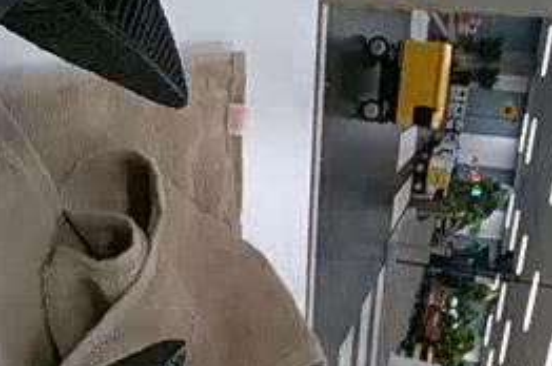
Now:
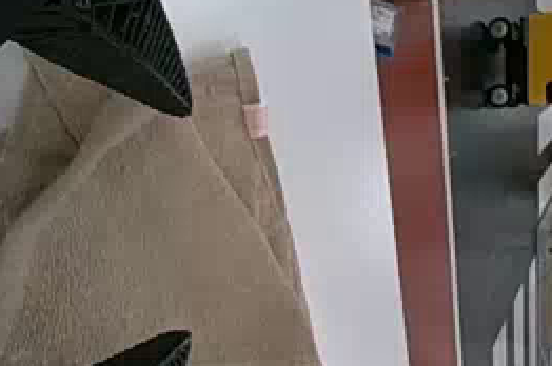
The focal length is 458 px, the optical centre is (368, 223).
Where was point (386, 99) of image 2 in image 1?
hidden
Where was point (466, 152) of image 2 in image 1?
[336, 158]
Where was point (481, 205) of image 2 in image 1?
[343, 211]
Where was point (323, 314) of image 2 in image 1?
hidden
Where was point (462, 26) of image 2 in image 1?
[345, 36]
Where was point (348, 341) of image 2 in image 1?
hidden
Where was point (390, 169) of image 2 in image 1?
hidden
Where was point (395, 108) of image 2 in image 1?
hidden
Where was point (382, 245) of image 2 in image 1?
[296, 228]
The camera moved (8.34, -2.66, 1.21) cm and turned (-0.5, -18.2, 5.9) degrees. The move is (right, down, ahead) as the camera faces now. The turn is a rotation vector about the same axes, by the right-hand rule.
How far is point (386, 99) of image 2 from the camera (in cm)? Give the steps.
Same point in image 1: hidden, so can't triangulate
Depth ≈ 234.3 cm
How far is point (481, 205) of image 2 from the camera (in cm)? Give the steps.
Same point in image 1: (343, 211)
Lens distortion: small
Without the rotation = (343, 211) rotated by (0.5, 18.2, -5.9) degrees = (490, 202)
Disparity in x = 490 - 481 = 9 px, too small to triangulate
Depth ≈ 399.6 cm
